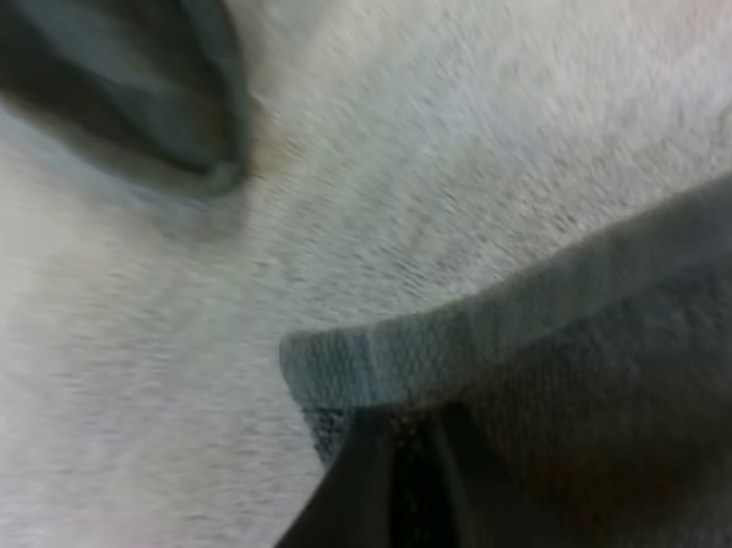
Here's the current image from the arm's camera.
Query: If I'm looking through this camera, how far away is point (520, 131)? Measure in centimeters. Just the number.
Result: 26.2
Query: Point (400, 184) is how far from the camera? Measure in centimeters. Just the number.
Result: 26.9
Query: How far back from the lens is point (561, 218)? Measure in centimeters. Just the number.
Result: 25.6
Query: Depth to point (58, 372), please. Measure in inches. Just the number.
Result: 11.4
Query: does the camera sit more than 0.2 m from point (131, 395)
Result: Yes.
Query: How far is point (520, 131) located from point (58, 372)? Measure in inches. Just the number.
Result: 7.7
